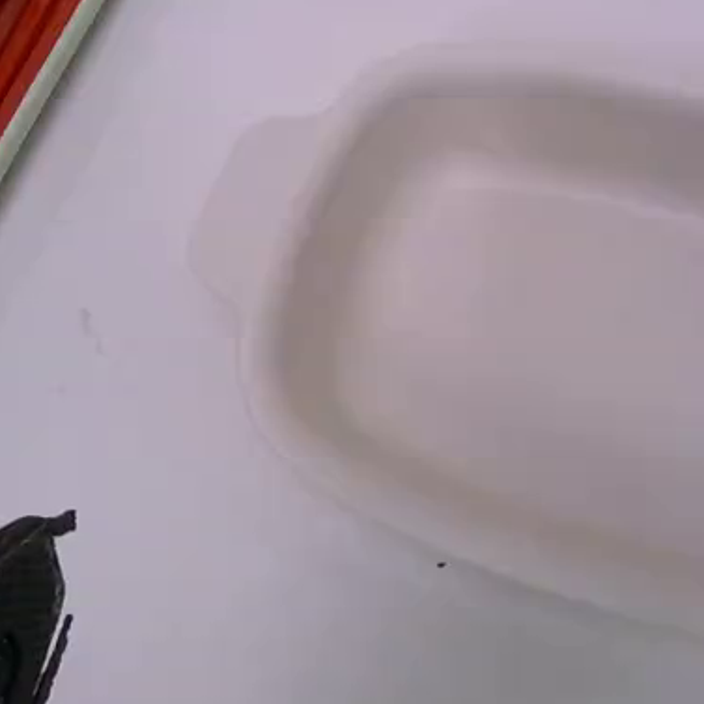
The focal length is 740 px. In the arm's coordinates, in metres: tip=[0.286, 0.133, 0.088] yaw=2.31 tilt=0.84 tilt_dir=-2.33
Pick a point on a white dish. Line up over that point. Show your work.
White dish: at (372, 187)
Where the gripper would land: (453, 572)
Error right in the picture ~ -0.022 m
Error up in the picture ~ 0.116 m
Picture right, in the arm's axes = (cos(yaw), sin(yaw)) = (cos(2.31), sin(2.31)) = (-0.674, 0.739)
Picture up, in the arm's axes = (-sin(yaw), cos(yaw)) = (-0.739, -0.674)
Move = error right * picture right + error up * picture up = -0.022 * (-0.674, 0.739) + 0.116 * (-0.739, -0.674) = (-0.071, -0.094) m
Target = tip + move = (0.286, 0.133) + (-0.071, -0.094) = (0.215, 0.039) m
Distance to move = sqrt((-0.071)**2 + (-0.094)**2) = 0.118 m
Lined up to begin with (within 0.02 m)? 0.118 >= 0.02, so no
